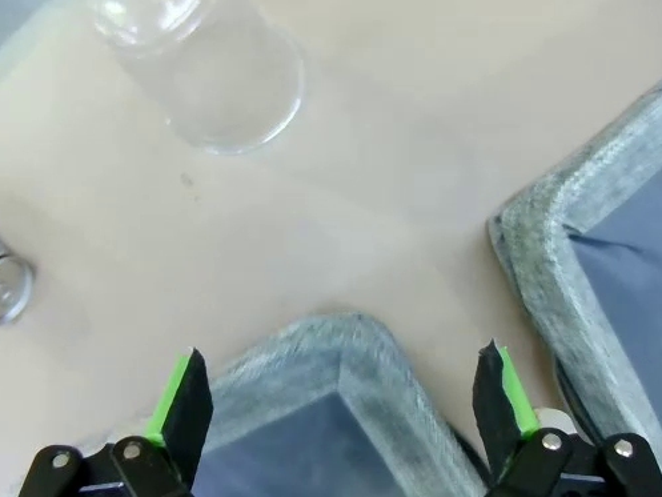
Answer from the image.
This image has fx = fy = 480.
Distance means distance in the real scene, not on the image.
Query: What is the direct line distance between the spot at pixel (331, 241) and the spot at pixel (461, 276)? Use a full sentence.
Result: Taking depth into account, the spot at pixel (331, 241) and the spot at pixel (461, 276) are 0.073m apart.
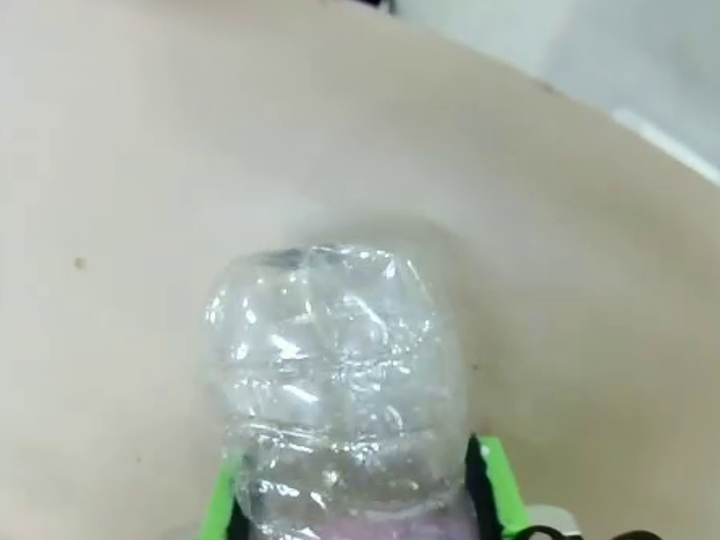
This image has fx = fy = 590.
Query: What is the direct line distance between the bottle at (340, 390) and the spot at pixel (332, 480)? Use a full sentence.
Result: Taking depth into account, the bottle at (340, 390) and the spot at pixel (332, 480) are 0.020m apart.
